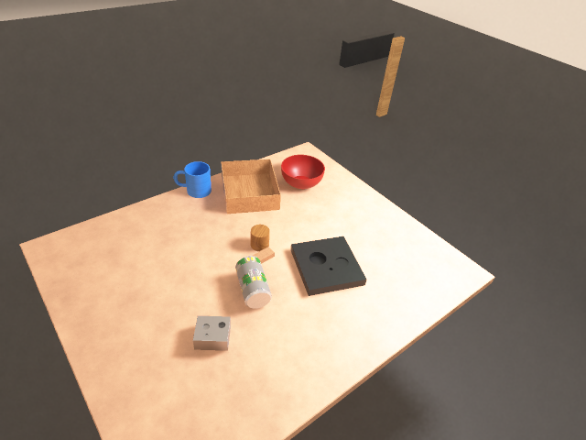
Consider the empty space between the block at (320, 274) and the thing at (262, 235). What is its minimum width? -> 6.2 centimeters
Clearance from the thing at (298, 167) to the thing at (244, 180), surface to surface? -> 2.5 centimeters
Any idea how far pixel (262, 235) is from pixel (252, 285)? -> 18.5 centimeters
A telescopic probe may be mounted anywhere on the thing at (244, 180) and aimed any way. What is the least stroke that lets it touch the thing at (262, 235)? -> 11.7 centimeters
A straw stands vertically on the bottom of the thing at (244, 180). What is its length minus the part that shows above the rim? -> 5.8 centimeters
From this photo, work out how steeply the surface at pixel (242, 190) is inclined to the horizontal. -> 0 degrees
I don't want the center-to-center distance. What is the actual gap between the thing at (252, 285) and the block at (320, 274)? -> 9.9 centimeters
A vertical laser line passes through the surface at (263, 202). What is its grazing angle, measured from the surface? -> 0 degrees
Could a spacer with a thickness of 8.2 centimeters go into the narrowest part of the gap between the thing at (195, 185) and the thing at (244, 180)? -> No
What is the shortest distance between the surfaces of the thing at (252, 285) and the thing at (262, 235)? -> 6.9 centimeters
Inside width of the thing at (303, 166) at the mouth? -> 13.7 centimeters
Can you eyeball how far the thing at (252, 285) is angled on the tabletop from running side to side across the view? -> 73 degrees
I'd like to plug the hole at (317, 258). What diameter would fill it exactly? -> 4.7 centimeters
